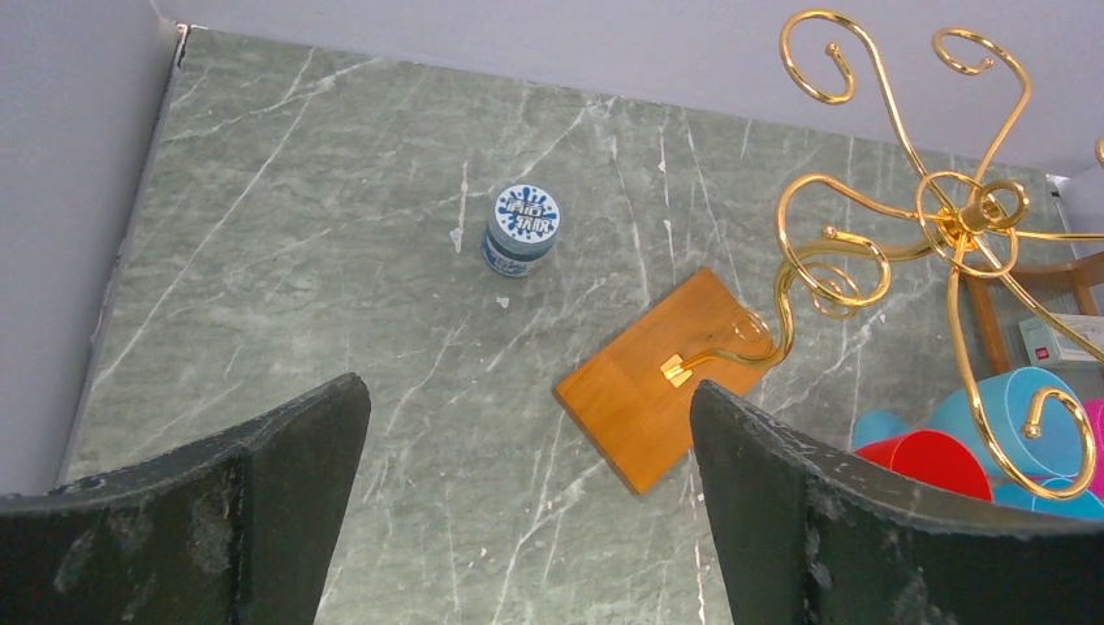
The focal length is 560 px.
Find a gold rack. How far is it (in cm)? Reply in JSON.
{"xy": [956, 227], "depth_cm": 26.1}
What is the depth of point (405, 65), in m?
0.601
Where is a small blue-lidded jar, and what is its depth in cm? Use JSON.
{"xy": [522, 224], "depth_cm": 48.9}
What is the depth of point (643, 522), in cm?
49.7
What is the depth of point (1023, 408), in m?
0.445
